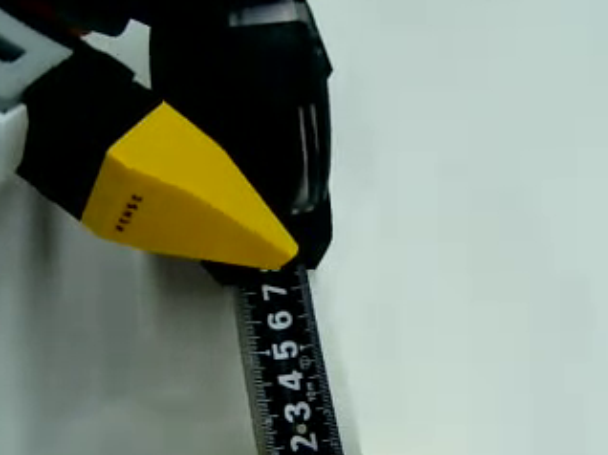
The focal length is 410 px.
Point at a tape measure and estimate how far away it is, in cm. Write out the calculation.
Location: (282, 354)
Opposite edges: (252, 399), (327, 384)
Apparent size = √((327 - 252)² + (399 - 384)²) = 76 px
True size ≈ 2.2 cm
Depth = focal length × true size / apparent size = 410 × 2.2 / 76 = 11.9 cm
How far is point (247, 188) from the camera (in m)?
0.089
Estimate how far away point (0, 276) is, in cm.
14.7
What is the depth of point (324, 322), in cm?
14.1
